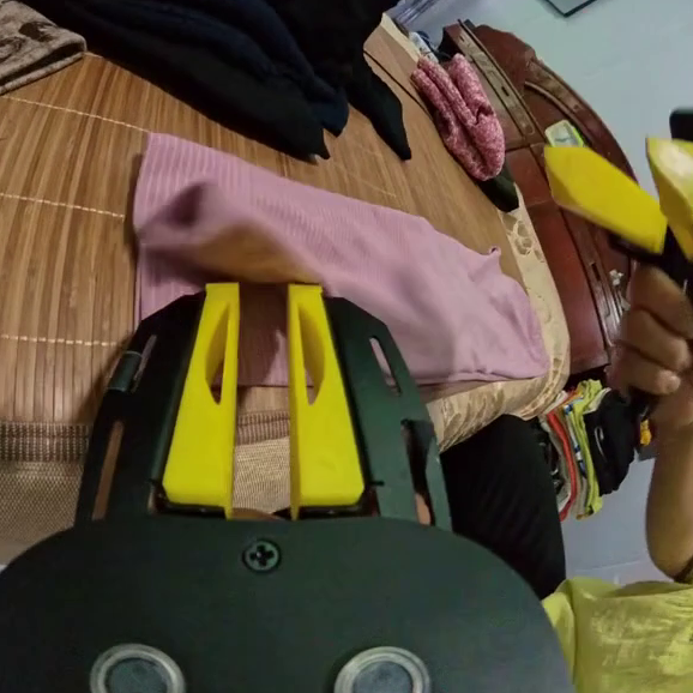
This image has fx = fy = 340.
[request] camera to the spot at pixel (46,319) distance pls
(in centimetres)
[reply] Depth: 13.4 cm.
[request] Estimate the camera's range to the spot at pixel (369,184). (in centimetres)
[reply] 50.3 cm, roughly.
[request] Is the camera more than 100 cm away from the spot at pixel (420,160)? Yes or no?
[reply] No.
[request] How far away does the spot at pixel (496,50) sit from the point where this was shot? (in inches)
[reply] 72.5 in, roughly.
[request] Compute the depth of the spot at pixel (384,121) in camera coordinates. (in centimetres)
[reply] Looks like 60.0 cm.
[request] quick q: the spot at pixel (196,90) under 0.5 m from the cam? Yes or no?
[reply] Yes.
